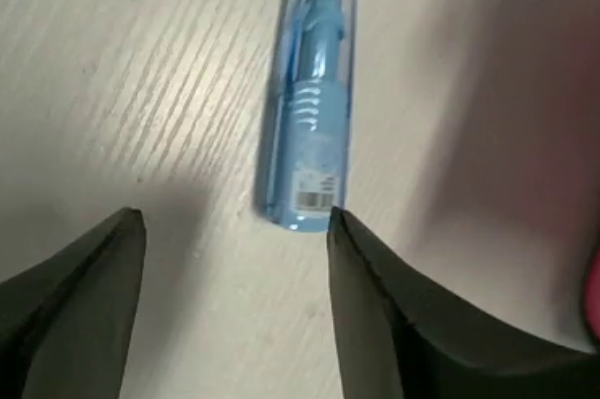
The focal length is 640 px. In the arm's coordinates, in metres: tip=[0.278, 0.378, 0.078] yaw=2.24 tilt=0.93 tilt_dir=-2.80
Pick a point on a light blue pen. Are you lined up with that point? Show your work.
Light blue pen: at (312, 84)
Where the gripper would land, going straight down: (172, 203)
Error right in the image ≈ 0.041 m
Error up in the image ≈ 0.038 m
Image right, in the arm's axes = (cos(yaw), sin(yaw)) = (cos(2.24), sin(2.24)) = (-0.620, 0.784)
Image up, in the arm's axes = (-sin(yaw), cos(yaw)) = (-0.784, -0.620)
Move = error right · image right + error up · image up = 0.041 · (-0.620, 0.784) + 0.038 · (-0.784, -0.620) = (-0.055, 0.009) m
New position = tip + move = (0.278, 0.378) + (-0.055, 0.009) = (0.223, 0.387) m
Distance to move = √((-0.055)² + 0.009²) = 0.056 m
Lined up (within 0.02 m)? 0.056 ≥ 0.02, so no
